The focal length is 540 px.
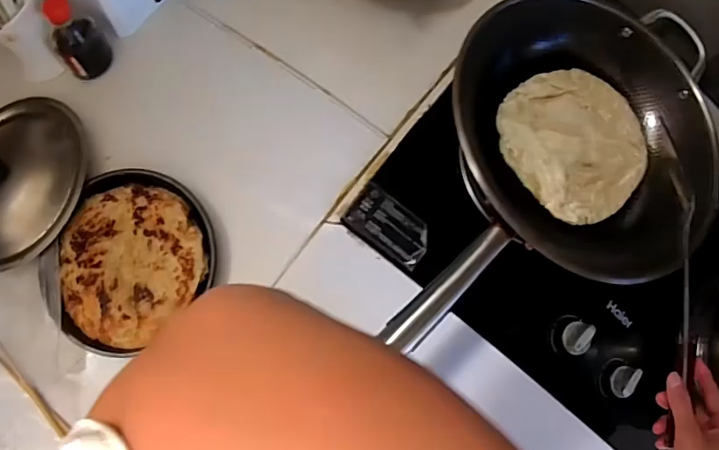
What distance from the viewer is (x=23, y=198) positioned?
1.791 ft

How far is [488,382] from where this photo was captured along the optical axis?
1.781 ft

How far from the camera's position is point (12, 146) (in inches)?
22.21

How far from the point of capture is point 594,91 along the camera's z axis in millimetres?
625

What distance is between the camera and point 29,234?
21.41 inches

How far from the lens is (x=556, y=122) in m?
0.614

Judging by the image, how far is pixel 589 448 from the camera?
1.829ft

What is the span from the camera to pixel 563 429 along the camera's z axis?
1.788 ft

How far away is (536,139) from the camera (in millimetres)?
606
